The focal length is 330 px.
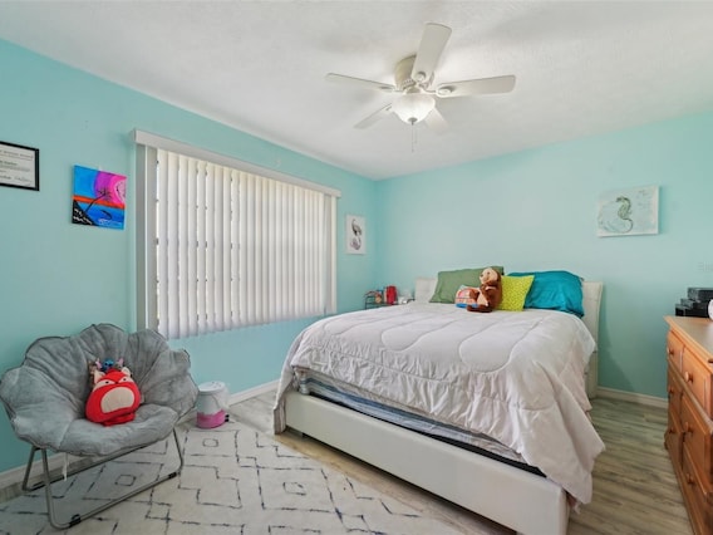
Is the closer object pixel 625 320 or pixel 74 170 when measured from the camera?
pixel 74 170

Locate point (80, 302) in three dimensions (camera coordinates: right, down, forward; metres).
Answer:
(-1.73, 0.22, 1.99)

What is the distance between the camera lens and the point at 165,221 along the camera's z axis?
2.37 meters

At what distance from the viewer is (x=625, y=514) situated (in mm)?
1607

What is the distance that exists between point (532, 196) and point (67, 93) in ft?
12.8

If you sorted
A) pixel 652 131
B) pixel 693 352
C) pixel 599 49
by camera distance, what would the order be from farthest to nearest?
pixel 652 131, pixel 599 49, pixel 693 352

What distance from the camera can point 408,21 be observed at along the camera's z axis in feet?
5.43

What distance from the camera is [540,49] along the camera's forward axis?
6.25 feet

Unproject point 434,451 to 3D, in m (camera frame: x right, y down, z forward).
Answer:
(0.37, 0.88, 1.60)

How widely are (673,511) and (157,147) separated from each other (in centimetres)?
359

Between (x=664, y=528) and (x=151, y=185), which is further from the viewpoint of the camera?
(x=151, y=185)

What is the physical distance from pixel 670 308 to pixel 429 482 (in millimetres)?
2646

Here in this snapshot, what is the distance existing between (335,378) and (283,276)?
1521mm

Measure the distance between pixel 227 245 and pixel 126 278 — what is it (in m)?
0.79

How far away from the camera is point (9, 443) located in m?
1.72

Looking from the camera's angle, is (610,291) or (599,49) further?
(610,291)

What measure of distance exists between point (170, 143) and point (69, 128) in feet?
1.85

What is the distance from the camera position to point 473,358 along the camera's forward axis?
1529 mm

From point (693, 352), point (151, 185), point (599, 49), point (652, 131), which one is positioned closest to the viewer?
point (693, 352)

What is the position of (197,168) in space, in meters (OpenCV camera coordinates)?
(-1.27, -0.78, 2.57)

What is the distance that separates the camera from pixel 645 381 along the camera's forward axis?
2.94 meters

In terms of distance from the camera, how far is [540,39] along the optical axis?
71.7 inches

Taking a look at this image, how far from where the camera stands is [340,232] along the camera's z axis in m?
4.03
